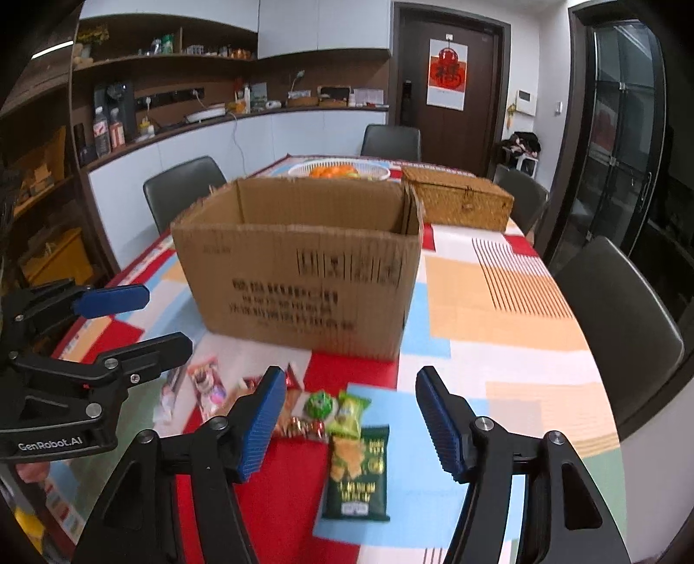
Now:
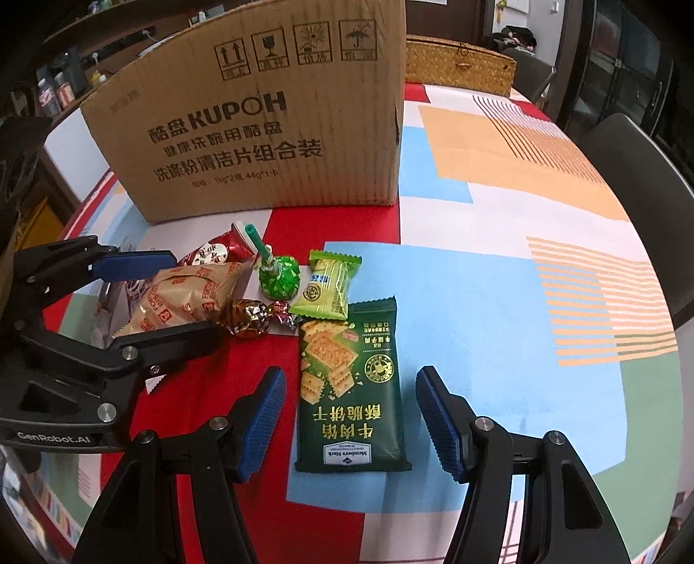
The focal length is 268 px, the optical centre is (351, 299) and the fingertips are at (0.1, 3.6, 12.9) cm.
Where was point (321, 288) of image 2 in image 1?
[346, 417]
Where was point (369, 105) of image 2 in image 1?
[388, 310]
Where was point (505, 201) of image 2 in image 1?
[476, 355]
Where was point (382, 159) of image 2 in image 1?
[391, 338]
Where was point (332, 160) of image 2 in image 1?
[359, 335]
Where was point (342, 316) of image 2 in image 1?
[357, 435]
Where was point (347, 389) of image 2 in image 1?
[358, 475]
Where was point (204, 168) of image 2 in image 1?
[270, 317]
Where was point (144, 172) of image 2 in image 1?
[218, 299]
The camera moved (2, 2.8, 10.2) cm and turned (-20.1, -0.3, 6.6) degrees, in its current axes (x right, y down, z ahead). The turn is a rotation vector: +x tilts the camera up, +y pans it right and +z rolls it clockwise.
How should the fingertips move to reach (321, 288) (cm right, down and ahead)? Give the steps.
Same point in image 1: (346, 417)
Lens distortion: small
Corrected for the turn = (346, 417) rotated by (20.1, 0.3, -6.6) degrees = (355, 316)
Shift in x = 355 - 321 = 34 px
Pixels from centre = 355 - 351 = 4 px
Depth = (focal length · move right - pixels from centre · move ahead) / shift = (268 · 2 - 4 · 10.2) / 34 = (536 - 40.8) / 34 = 495.2 / 34 = 14.6 cm
Right of the camera = (x - centre x) · depth / focal length = (321 - 351) · 14.6 / 268 = -1.6 cm
Down from the camera = (y - centre y) · depth / focal length = (288 - 299) · 14.6 / 268 = -0.6 cm
From the fingertips = (right, down, depth) - fingertips = (-1.6, -0.6, 14.6) - (0.1, 3.6, 12.9) = (-1.7, -4.2, 1.7) cm
Would closing now pinch that exact spot? no
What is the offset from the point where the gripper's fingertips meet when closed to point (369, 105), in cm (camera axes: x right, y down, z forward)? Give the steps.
Same point in image 1: (388, 310)
Lens distortion: too large to triangulate
Depth ≈ 11.3 cm
Right of the camera ≈ 1.0 cm
Down from the camera ≈ -10.1 cm
From the fingertips = (right, down, depth) - fingertips = (1.0, -10.1, 11.3) - (0.1, 3.6, 12.9) = (0.9, -13.7, -1.6) cm
Would closing now pinch that exact spot? no
